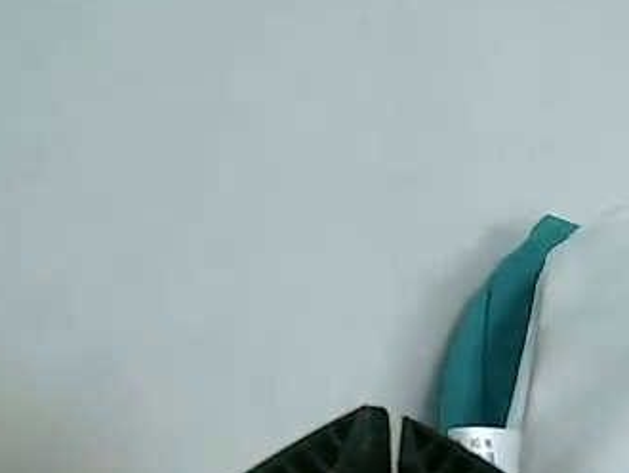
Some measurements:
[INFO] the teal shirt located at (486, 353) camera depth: 22.3 cm
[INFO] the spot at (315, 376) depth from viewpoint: 23.0 cm
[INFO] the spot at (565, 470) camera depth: 17.4 cm
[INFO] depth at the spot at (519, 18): 31.6 cm
